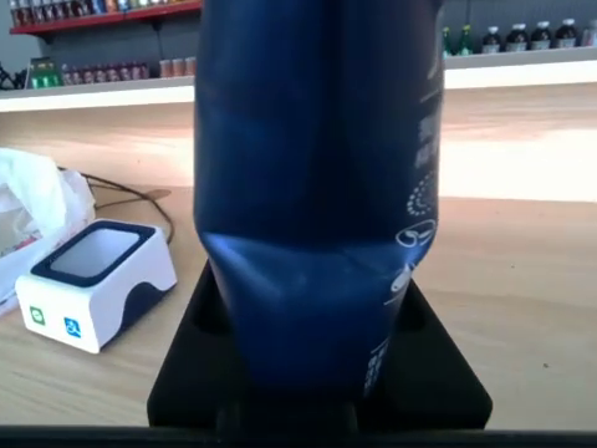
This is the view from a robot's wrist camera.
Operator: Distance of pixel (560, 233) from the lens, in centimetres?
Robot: Approx. 46 centimetres.
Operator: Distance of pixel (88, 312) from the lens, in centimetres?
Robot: Approx. 31 centimetres.
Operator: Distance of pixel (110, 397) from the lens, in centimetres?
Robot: Approx. 29 centimetres.
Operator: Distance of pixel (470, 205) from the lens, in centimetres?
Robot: Approx. 53 centimetres.
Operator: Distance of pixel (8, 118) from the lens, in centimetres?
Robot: Approx. 74 centimetres.
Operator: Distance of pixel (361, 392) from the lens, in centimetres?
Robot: Approx. 7 centimetres.
